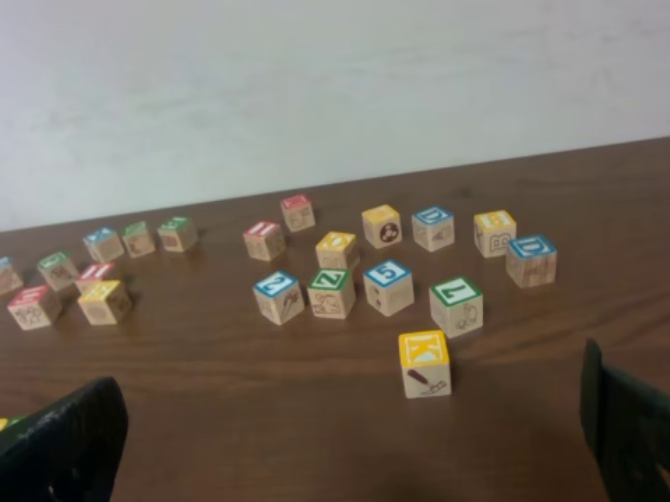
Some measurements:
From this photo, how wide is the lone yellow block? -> About 31 millimeters
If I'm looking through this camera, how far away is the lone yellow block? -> About 286 millimeters
